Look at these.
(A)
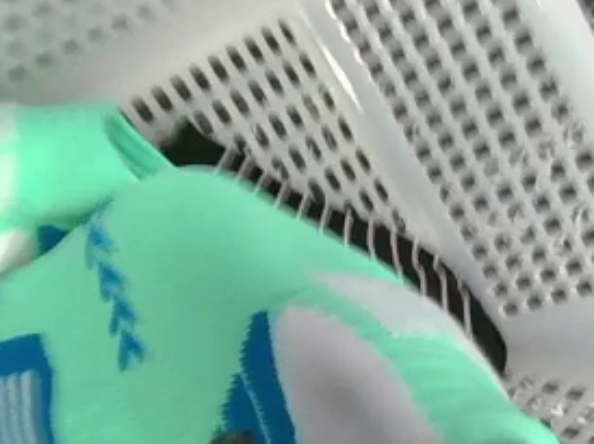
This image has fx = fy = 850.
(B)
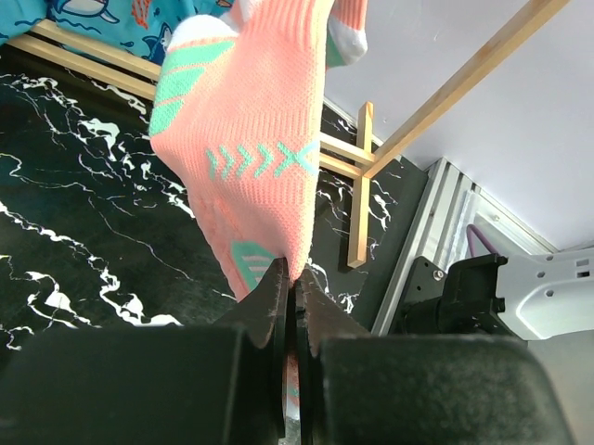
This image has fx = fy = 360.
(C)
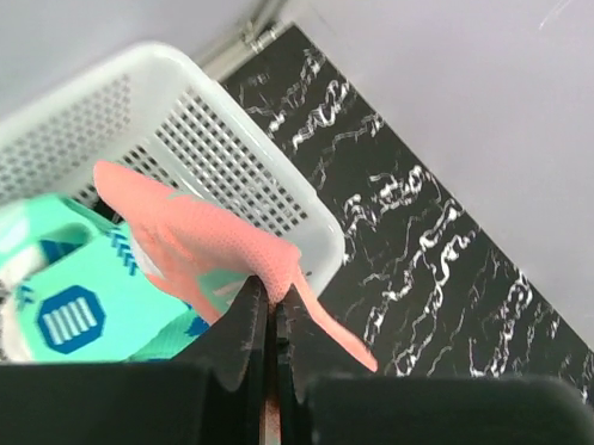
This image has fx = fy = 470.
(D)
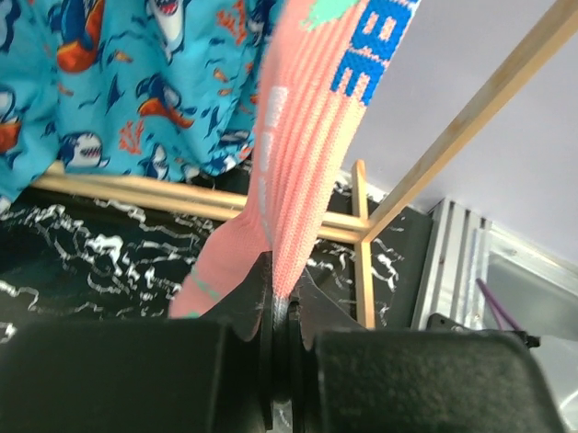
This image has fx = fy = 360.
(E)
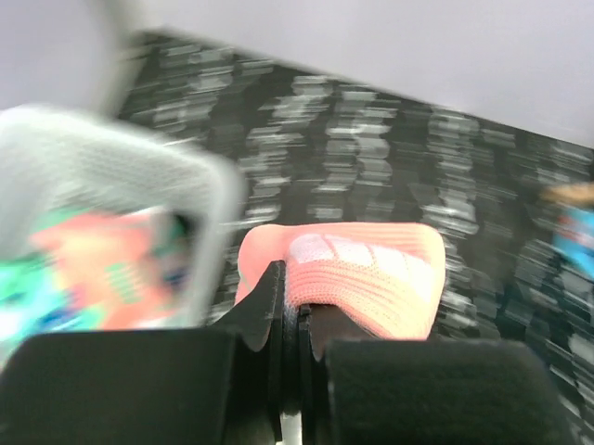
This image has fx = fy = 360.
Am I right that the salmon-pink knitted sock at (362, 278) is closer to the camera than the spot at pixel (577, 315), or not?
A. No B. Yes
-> B
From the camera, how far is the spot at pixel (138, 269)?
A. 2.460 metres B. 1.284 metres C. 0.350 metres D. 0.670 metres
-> C
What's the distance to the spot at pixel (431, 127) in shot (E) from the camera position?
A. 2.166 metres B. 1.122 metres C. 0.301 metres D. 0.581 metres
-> D
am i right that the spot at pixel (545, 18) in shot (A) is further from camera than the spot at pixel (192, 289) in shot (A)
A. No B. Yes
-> B
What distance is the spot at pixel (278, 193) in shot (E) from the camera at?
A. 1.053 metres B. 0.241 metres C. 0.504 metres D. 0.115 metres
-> C
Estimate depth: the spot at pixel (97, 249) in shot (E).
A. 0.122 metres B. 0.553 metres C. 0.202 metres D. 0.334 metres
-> D
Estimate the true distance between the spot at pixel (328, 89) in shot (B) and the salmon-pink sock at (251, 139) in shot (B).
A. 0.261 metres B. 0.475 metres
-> B
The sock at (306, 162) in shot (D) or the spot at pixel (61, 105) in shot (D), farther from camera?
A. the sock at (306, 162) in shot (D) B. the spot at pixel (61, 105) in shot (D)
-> B
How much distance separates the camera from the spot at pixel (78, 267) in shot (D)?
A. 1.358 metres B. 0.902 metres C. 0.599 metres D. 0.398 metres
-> D
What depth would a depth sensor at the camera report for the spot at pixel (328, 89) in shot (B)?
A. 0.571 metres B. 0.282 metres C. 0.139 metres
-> A
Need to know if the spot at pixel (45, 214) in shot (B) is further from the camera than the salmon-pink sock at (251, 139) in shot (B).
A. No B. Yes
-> B
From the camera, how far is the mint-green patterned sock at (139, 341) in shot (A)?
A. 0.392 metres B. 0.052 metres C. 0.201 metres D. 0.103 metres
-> C
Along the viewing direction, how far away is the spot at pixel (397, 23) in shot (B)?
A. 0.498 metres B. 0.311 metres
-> A
